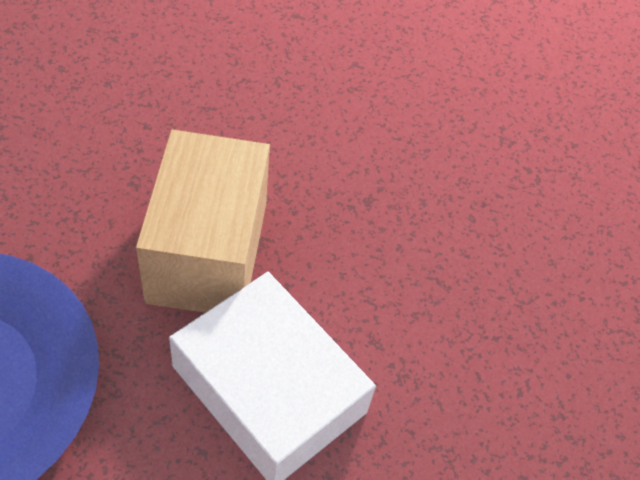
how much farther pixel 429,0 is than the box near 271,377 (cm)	23.2
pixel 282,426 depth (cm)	41.4
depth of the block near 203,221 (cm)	45.2
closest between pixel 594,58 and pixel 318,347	pixel 318,347
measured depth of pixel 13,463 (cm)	41.5
